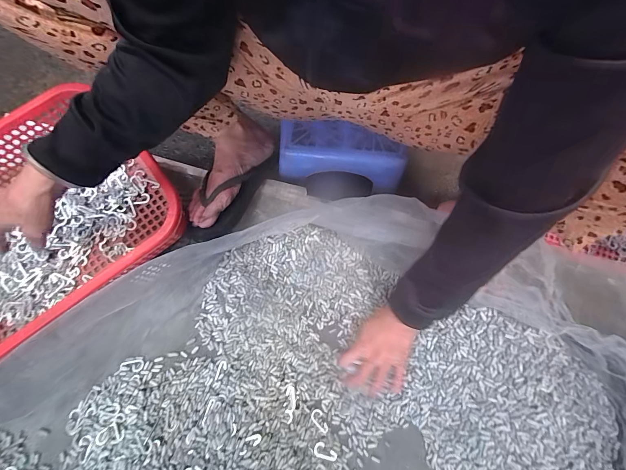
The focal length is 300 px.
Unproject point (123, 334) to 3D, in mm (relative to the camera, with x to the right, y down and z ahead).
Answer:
(-312, 164, 500)

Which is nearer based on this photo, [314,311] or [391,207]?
[391,207]

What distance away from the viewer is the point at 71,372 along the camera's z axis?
18.40 inches

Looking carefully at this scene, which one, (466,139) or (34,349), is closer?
(466,139)

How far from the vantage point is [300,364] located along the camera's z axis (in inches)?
19.55

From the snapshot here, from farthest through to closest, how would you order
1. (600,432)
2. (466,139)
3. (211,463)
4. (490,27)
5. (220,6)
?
1. (600,432)
2. (211,463)
3. (466,139)
4. (220,6)
5. (490,27)

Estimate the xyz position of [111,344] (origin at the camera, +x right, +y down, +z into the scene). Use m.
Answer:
(-0.326, 0.178, 0.493)

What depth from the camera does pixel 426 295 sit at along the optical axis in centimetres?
36.7

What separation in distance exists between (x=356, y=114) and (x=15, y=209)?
0.42m

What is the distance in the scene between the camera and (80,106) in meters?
0.31

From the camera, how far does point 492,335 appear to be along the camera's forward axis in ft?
1.51

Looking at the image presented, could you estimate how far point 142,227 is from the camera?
54.3 cm

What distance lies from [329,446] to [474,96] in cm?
52.1

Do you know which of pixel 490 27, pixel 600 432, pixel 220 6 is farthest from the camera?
pixel 600 432

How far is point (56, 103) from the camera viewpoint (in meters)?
0.48

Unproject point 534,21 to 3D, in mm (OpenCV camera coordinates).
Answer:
(101, -97, 138)

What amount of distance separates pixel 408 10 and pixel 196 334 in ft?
1.68

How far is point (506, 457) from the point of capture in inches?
17.45

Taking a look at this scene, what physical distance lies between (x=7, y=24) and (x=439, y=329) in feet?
2.06

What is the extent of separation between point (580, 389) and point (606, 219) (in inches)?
12.59

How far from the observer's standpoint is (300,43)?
9.87 inches

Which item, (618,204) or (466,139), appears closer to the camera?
(618,204)

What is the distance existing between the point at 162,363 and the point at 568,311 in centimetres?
69.4
